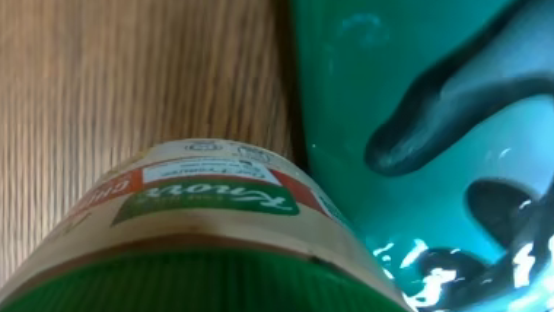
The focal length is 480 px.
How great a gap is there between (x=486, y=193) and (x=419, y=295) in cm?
3.2

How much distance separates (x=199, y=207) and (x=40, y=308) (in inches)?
1.01

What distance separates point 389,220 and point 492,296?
0.106 ft

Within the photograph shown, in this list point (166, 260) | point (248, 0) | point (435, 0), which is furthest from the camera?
point (248, 0)

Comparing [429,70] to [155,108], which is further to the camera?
[155,108]

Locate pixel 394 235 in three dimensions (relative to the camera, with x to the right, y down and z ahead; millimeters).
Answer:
(29, 20, 124)

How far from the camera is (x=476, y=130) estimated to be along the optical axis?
11.4 cm

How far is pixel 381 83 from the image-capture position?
0.113 metres

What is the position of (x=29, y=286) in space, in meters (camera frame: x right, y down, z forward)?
(-0.034, 0.018, 0.061)

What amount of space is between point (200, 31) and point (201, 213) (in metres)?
0.076

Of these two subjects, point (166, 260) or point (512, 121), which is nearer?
point (166, 260)

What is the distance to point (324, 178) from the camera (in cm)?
12.4

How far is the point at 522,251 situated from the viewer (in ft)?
0.405

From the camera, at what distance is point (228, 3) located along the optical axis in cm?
12.8

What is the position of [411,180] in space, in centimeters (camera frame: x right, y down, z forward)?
(3.1, 0.6, 11.8)

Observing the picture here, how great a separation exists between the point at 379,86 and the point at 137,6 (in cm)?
6.9

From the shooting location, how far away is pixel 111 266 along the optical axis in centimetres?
5.9

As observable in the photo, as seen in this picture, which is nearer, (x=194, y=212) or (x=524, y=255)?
(x=194, y=212)

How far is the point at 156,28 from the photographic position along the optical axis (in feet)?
0.426

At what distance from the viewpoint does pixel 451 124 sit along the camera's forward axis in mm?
114

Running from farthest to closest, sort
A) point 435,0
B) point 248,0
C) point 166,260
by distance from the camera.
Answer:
point 248,0, point 435,0, point 166,260

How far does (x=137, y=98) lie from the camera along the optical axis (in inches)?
5.34

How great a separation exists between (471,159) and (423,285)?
3.5 cm
